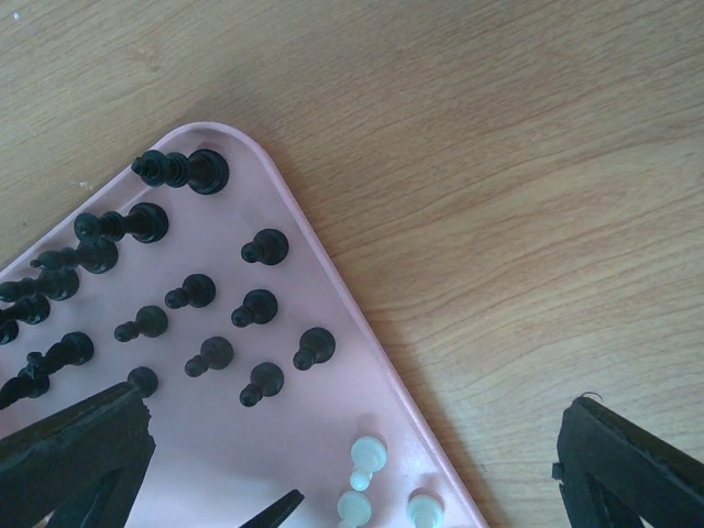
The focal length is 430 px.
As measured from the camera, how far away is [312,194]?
0.183 m

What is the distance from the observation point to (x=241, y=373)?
203mm

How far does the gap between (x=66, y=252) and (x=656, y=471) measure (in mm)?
217

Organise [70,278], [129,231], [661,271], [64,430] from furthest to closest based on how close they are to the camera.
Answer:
1. [70,278]
2. [129,231]
3. [661,271]
4. [64,430]

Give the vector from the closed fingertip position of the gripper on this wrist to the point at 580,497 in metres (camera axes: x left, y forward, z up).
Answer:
(-0.043, -0.012, -0.012)

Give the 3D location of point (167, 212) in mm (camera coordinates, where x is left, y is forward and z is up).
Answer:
(85, 198, 23)

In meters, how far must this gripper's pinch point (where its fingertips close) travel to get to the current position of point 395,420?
0.100

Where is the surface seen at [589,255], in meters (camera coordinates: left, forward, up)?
(-0.088, 0.160, 0.003)

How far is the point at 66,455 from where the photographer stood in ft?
0.220

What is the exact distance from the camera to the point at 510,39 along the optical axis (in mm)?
155

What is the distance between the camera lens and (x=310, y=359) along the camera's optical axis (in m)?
0.172

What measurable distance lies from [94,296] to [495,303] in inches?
7.66

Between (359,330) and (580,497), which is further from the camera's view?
(359,330)

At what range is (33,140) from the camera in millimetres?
215

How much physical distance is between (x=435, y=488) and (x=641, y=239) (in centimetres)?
13.2

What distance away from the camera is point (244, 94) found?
183mm

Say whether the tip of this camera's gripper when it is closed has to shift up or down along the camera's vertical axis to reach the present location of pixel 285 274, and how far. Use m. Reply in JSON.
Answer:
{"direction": "up", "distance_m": 0.029}

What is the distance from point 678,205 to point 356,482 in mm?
158

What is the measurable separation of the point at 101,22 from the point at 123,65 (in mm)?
22

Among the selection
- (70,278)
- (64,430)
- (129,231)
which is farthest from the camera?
(70,278)

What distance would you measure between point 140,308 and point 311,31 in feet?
0.495

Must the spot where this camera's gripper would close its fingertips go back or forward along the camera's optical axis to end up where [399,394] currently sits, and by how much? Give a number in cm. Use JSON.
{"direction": "forward", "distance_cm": 7.7}

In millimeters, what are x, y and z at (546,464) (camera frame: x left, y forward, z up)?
(-80, 177, -84)

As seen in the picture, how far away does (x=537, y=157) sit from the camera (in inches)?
6.26

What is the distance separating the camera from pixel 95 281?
21.6cm

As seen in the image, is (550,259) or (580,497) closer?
(580,497)
